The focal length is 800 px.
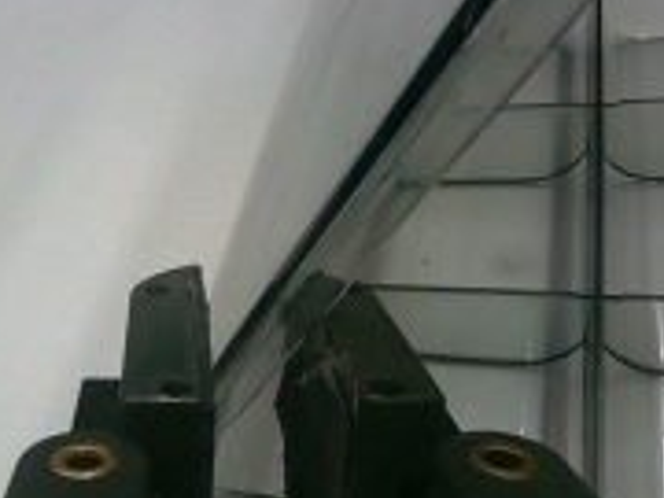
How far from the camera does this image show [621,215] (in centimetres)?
21.4

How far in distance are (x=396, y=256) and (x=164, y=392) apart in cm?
14.3

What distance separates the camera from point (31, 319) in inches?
8.82

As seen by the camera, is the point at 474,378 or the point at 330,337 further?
the point at 474,378

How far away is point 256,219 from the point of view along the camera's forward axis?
0.769ft

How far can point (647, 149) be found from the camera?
0.218 metres

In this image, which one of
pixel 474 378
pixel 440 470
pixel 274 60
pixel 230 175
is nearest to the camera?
pixel 440 470

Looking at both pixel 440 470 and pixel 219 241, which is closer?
pixel 440 470

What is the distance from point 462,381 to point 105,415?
116 mm

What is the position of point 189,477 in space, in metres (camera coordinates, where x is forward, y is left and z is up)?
(0.077, 0.014, -0.023)

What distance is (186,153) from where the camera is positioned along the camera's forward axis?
0.264 m

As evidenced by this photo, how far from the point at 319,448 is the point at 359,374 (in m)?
0.010

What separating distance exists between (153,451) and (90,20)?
11.75 inches

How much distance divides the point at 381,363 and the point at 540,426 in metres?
0.103

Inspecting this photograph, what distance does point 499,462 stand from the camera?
79 mm

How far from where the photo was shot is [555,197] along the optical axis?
0.725ft

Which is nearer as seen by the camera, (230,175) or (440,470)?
(440,470)

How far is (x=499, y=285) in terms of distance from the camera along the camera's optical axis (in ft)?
0.671

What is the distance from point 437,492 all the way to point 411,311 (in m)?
0.123

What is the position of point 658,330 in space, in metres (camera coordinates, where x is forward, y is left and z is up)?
(0.173, -0.063, -0.017)

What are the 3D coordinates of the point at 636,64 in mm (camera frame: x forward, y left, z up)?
(252, -84, 51)

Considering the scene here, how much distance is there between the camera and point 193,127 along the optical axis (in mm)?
272

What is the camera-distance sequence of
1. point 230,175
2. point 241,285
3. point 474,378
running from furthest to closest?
1. point 230,175
2. point 241,285
3. point 474,378
